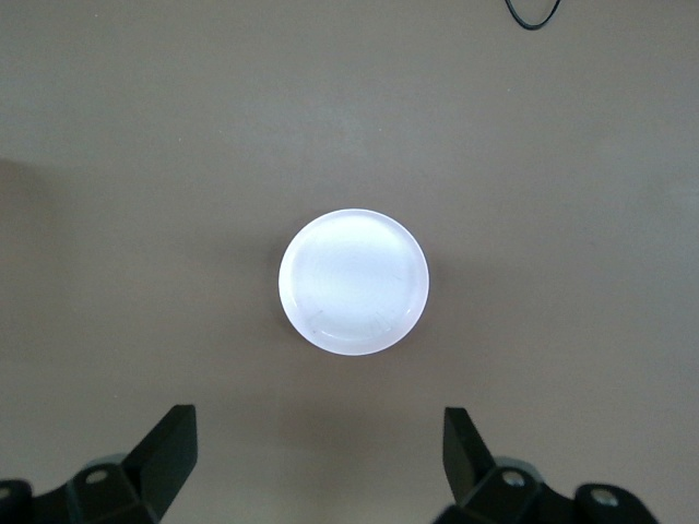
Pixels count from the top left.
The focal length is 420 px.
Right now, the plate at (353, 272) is 14 inches from the gripper tips.
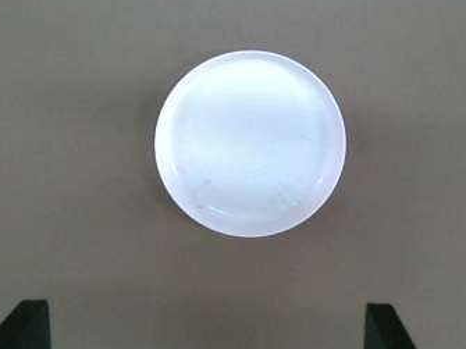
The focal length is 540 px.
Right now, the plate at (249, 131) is 14 inches from the gripper tips.
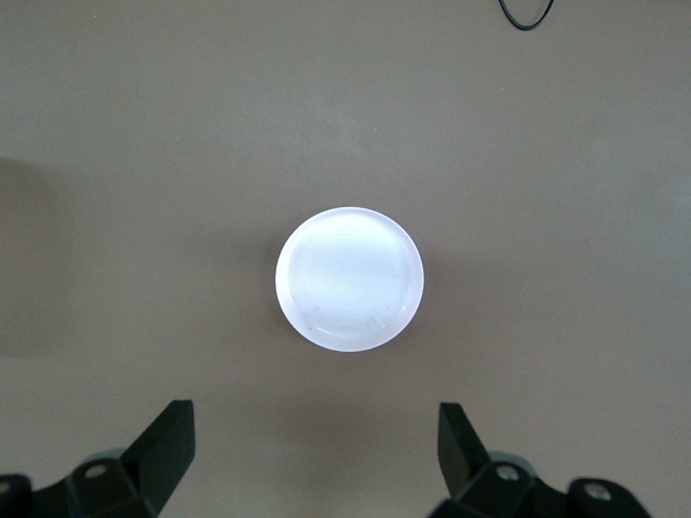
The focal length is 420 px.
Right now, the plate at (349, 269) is 14 inches from the gripper tips.
